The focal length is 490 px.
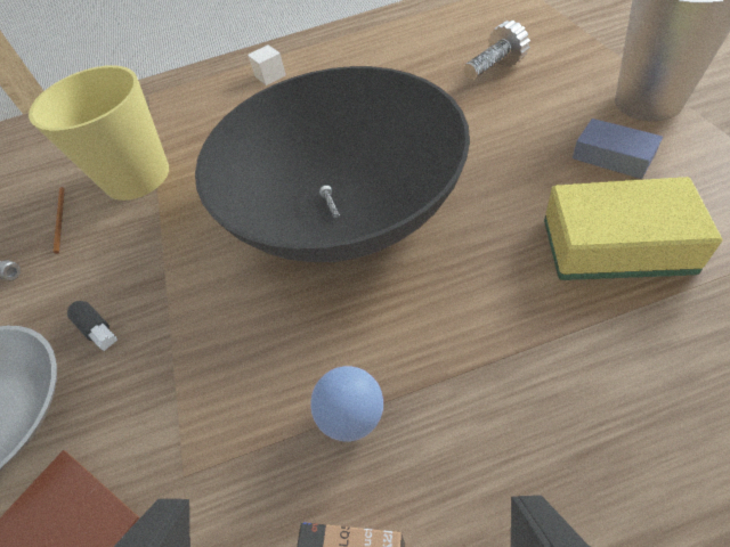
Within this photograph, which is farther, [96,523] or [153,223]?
[153,223]

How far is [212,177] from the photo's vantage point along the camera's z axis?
0.358 metres

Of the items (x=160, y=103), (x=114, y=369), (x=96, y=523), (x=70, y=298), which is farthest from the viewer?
(x=160, y=103)

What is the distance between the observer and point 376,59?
1.680ft

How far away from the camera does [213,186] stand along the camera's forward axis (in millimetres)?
354

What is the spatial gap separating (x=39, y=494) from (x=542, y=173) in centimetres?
39.7

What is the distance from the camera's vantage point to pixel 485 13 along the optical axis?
54.1 centimetres

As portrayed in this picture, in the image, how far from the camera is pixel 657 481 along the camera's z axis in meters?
0.245

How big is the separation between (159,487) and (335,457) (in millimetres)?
102

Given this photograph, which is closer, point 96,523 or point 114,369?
point 96,523

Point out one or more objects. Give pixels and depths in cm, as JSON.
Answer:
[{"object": "bolt", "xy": [331, 204], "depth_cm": 37.5}, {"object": "ball", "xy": [347, 403], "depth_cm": 24.8}, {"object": "sponge", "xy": [630, 229], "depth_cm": 29.6}, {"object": "tile", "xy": [62, 512], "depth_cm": 26.8}, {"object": "plug", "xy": [91, 324], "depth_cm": 33.1}, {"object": "bowl", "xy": [341, 147], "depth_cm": 41.8}]

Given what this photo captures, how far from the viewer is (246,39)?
2453mm

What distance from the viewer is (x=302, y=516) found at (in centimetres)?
25.5

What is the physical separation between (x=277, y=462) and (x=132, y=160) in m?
0.273

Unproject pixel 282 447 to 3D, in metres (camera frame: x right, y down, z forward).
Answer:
(-0.047, 0.100, 0.278)

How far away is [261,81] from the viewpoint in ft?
1.686

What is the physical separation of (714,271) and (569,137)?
0.503ft

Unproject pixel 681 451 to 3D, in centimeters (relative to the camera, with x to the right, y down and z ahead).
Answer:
(16.2, 9.1, 25.1)
